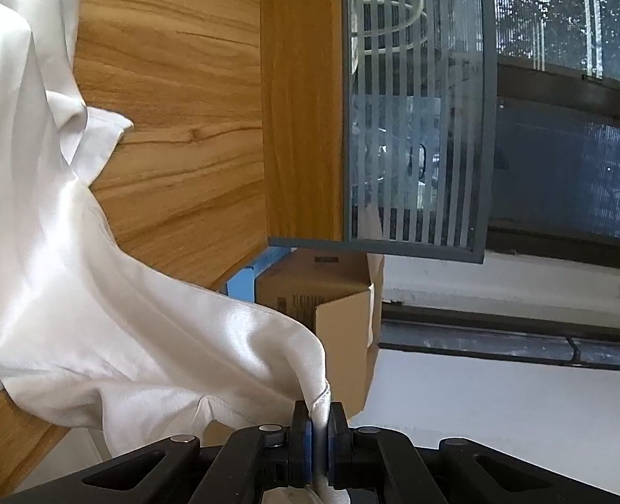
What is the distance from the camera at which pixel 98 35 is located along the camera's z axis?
0.251m

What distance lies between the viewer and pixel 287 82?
541 millimetres

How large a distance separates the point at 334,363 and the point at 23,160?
585 mm

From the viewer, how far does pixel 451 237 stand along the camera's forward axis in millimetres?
572

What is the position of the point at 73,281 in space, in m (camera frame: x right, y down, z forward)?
(-0.129, 0.012, 0.191)

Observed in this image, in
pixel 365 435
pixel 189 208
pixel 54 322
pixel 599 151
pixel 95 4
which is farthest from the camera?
pixel 599 151

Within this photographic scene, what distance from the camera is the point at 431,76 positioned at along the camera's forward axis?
503mm

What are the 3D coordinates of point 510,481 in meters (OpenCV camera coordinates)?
(0.042, 0.046, 0.066)

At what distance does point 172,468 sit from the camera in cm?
7.1

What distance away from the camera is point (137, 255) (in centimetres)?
33.2

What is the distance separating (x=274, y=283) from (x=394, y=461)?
668 mm

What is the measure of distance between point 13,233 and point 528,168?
145.8 cm

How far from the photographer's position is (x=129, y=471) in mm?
70

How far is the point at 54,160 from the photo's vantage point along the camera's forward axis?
19.8cm

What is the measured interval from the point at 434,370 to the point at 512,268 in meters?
0.578

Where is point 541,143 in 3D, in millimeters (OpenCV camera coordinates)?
(809, -415, 1217)

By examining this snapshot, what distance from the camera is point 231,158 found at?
49.7 cm

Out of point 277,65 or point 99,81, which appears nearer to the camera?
point 99,81

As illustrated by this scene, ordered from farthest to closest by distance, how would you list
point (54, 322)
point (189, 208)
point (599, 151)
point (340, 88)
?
point (599, 151) > point (340, 88) > point (189, 208) > point (54, 322)

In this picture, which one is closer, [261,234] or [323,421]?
[323,421]

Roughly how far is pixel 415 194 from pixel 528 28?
110.2cm

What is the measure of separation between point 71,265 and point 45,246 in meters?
0.021

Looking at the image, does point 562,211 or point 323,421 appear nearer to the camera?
point 323,421
